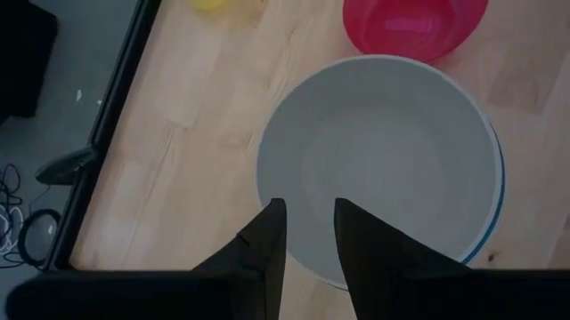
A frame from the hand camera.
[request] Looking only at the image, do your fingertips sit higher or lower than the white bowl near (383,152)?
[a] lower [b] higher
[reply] a
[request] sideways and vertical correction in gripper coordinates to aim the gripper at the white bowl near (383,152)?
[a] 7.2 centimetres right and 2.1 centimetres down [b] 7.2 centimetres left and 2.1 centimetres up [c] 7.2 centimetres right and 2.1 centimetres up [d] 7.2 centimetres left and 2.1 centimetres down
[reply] a
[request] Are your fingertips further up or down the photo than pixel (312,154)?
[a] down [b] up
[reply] a
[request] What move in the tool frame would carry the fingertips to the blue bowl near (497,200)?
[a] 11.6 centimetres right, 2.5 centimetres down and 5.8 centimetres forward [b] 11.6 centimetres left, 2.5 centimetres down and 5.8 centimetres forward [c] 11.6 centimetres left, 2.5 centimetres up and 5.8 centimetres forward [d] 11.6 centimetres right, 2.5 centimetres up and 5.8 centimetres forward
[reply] a
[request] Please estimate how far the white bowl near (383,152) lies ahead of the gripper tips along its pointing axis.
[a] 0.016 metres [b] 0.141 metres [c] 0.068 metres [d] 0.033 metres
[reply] b
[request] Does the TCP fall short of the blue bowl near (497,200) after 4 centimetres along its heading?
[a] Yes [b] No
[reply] a
